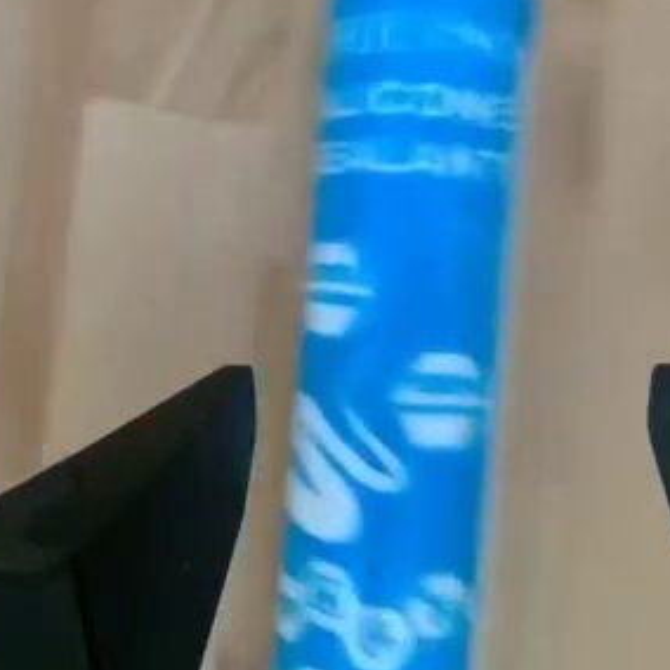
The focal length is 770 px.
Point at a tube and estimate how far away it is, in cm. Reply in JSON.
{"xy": [406, 241], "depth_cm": 15.7}
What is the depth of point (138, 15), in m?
0.18
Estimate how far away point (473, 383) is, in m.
0.16
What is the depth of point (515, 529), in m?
0.21
